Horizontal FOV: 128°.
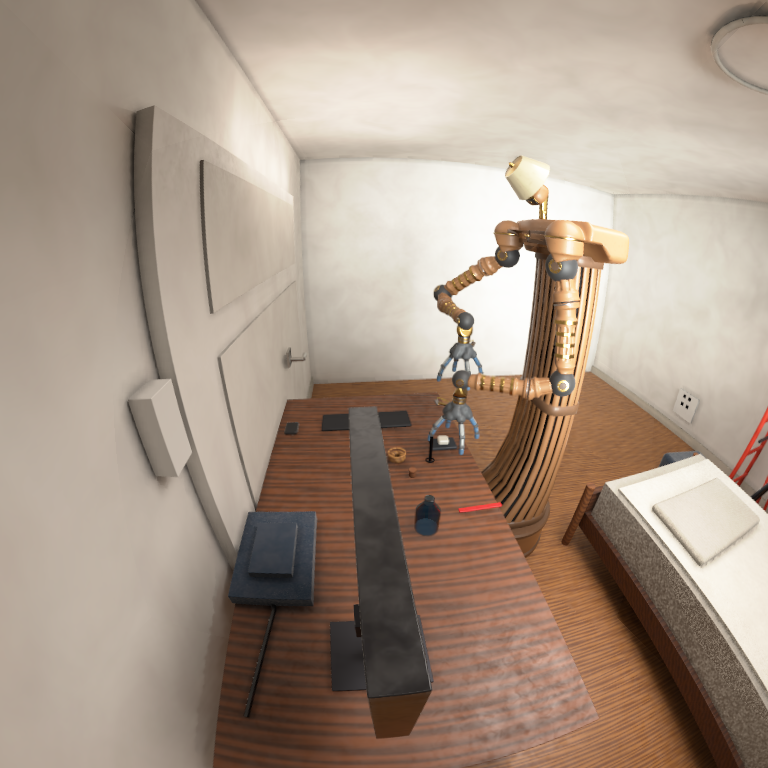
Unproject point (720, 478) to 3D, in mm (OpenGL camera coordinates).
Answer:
(2170, -609, -1404)

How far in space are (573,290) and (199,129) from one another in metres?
1.405

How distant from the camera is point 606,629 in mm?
1241

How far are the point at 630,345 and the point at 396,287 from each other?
3.086 meters

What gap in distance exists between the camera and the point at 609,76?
84.8 cm

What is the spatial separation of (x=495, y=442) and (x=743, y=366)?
8.676 ft

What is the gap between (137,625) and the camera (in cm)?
44.9

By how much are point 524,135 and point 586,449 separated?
274.1 cm

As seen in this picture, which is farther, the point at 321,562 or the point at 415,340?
the point at 415,340

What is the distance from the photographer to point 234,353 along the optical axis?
1.134 metres

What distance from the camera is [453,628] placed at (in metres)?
0.798

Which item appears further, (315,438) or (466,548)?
(315,438)

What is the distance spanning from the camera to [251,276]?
1345mm

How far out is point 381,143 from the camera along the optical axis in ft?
8.408

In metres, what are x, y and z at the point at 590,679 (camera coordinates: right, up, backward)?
(0.995, -1.424, -1.007)

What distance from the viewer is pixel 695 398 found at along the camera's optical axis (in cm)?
257.1

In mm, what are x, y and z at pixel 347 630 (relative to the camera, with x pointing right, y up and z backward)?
(-102, -690, -791)

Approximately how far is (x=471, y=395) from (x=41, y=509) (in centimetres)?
382.9

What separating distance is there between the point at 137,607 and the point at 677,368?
4497mm

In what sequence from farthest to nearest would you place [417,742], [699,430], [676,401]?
[676,401] > [699,430] > [417,742]

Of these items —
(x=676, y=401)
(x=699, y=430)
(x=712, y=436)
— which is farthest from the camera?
(x=676, y=401)

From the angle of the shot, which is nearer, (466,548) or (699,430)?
(466,548)

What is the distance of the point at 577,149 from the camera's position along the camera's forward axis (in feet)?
6.708
